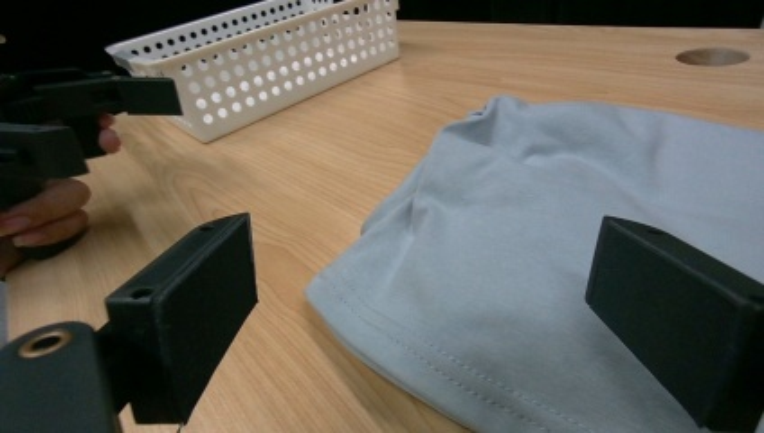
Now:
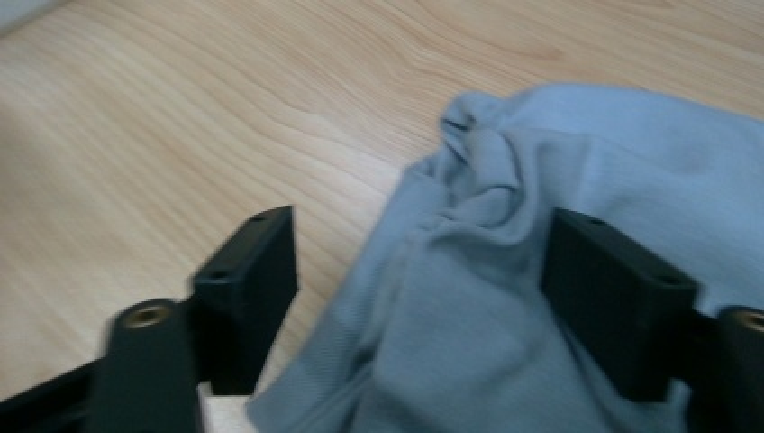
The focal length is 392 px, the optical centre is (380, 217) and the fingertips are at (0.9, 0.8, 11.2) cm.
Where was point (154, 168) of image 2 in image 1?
[308, 172]
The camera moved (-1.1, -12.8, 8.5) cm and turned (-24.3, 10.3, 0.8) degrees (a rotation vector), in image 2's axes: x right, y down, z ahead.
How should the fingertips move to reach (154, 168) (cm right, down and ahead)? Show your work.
Same point in image 1: (308, 172)
Lens distortion: small
Corrected for the turn = (308, 172) rotated by (24.3, -10.3, -0.8) degrees = (210, -24)
Disparity in y = -24 - 168 = -192 px
Pixels from centre = -24 - 217 = -241 px
Depth = (focal length * move down - pixels from centre * move ahead) / disparity = (392 * (-12.8) - (-241) * 8.5) / (-192) = (-5017.6 - (-2048.5)) / (-192) = -2969.1 / (-192) = 15.5 cm
Right of the camera = (x - centre x) * depth / focal length = (154 - 380) * 15.5 / 392 = -8.9 cm
Down from the camera = (y - centre y) * depth / focal length = (168 - 217) * 15.5 / 392 = -1.9 cm
From the fingertips = (right, down, depth) - fingertips = (-8.9, -1.9, 15.5) - (0.9, 0.8, 11.2) = (-9.8, -2.7, 4.3) cm
Between the fingers? no
